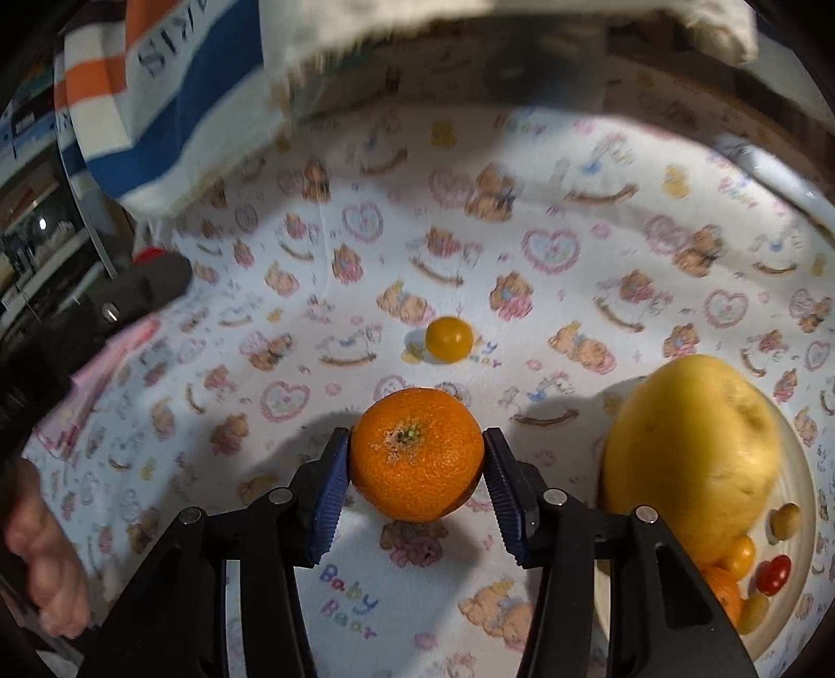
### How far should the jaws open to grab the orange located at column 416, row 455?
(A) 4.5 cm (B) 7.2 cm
A

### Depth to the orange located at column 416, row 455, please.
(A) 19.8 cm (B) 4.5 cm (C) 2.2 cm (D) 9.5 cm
D

